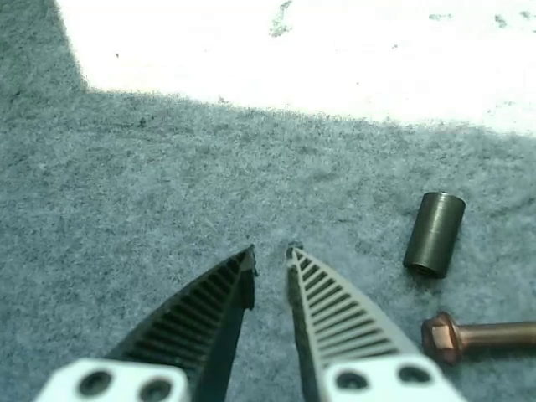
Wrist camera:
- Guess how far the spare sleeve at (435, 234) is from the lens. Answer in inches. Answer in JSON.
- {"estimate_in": 6.3}
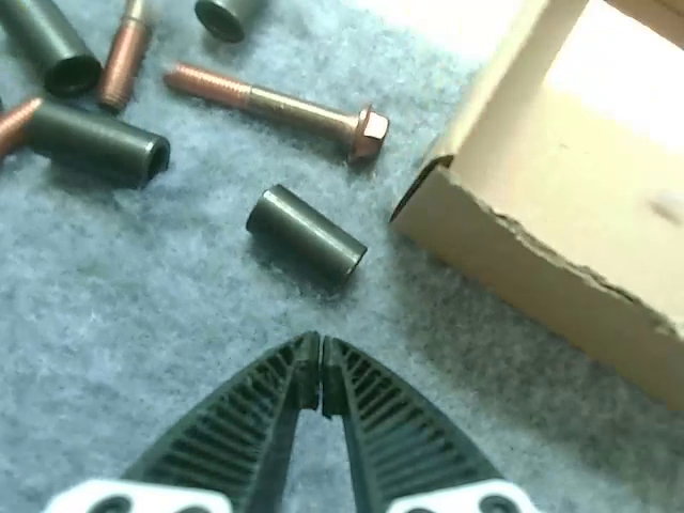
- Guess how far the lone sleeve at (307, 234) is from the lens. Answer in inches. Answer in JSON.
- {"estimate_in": 5.5}
